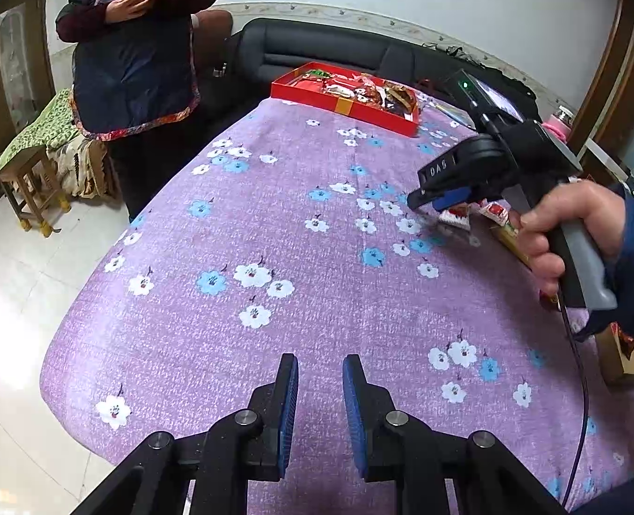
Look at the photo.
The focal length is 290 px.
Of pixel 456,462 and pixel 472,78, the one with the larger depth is pixel 472,78.
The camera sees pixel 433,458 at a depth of 5.4 cm.
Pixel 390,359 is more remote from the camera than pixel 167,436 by 12.5 cm.
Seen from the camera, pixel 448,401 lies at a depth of 16.8 cm.
